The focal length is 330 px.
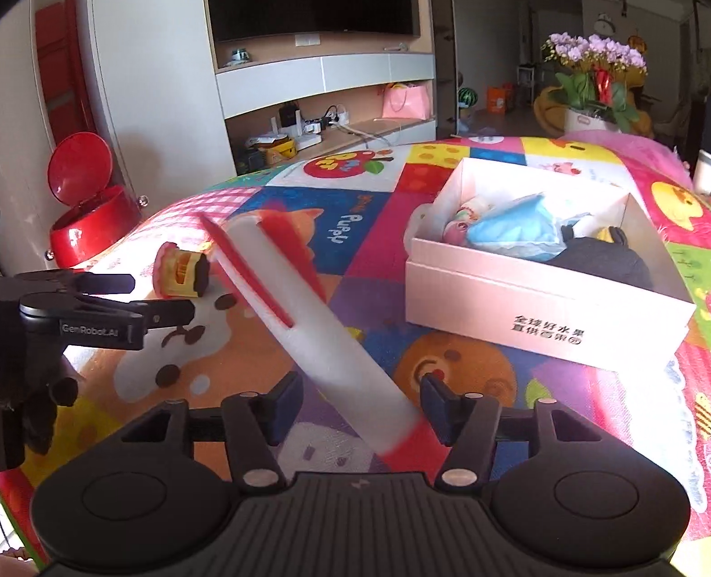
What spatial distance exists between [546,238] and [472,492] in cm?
18.3

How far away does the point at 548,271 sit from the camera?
0.17 metres

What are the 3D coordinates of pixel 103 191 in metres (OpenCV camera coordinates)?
(-0.642, -0.253, 0.654)

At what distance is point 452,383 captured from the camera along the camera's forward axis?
19.4 cm

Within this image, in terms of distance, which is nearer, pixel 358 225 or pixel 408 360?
pixel 408 360

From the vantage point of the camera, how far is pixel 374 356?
218mm

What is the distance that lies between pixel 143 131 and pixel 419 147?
96.2cm

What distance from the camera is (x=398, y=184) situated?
17.59 inches

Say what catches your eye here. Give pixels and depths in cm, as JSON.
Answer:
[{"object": "blue packet", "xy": [518, 230], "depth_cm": 20.3}, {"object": "red bin", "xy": [84, 207], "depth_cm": 62.9}, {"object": "pink box", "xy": [534, 307], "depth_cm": 18.3}]

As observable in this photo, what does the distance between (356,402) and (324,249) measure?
0.23 meters

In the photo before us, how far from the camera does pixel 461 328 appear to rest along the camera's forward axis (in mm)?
217

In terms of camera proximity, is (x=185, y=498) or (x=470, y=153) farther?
(x=470, y=153)

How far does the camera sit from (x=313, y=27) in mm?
1330

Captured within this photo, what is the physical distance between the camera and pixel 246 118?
4.814ft

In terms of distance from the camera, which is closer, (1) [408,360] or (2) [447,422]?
(2) [447,422]

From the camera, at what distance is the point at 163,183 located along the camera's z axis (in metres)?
1.04

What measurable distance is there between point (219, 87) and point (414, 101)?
58.65 inches

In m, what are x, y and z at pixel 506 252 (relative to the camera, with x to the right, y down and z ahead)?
(0.100, -0.024, 0.207)
